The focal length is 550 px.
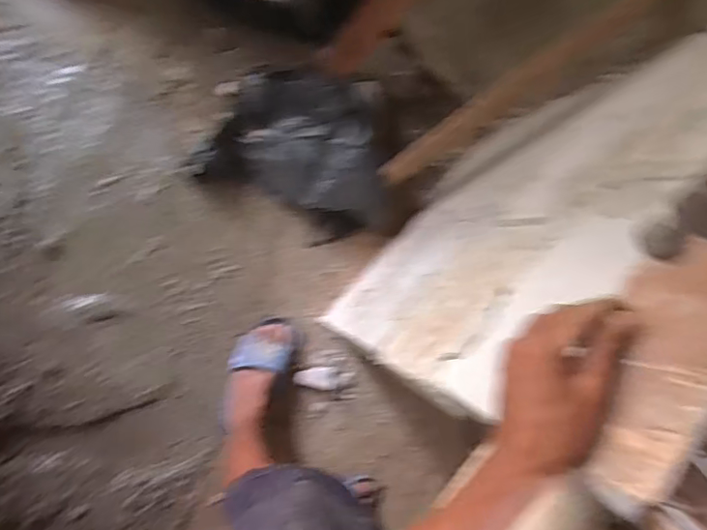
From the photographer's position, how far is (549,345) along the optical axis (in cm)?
38.7

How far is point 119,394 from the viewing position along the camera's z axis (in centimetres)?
115.0

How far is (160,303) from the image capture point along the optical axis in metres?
1.18

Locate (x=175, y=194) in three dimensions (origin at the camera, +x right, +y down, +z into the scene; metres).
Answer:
(-0.390, -0.153, 1.172)

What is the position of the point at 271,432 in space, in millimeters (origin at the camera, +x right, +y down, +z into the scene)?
(-185, 376, 1213)

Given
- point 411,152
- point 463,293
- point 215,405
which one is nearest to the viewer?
point 463,293

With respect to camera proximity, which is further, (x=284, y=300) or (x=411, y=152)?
(x=284, y=300)

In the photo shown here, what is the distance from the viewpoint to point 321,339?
1232mm

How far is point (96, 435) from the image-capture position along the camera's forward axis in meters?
1.13

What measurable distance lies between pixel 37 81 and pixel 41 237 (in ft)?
1.11

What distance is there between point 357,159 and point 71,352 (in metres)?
0.72

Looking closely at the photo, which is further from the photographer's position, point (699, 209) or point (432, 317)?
point (432, 317)

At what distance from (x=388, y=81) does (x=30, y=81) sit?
2.531 ft

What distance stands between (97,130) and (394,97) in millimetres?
659

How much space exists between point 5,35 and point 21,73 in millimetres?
88

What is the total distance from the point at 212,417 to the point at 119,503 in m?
0.26

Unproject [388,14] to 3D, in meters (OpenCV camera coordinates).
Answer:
(0.072, -0.524, 1.152)

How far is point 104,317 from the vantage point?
113.8 cm

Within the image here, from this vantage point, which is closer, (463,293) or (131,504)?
(463,293)

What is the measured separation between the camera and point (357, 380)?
1.28m

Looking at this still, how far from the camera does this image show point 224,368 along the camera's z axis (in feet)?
4.00

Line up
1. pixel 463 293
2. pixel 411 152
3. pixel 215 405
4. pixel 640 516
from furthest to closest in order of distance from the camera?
1. pixel 215 405
2. pixel 411 152
3. pixel 463 293
4. pixel 640 516

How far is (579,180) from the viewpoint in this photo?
2.408 ft
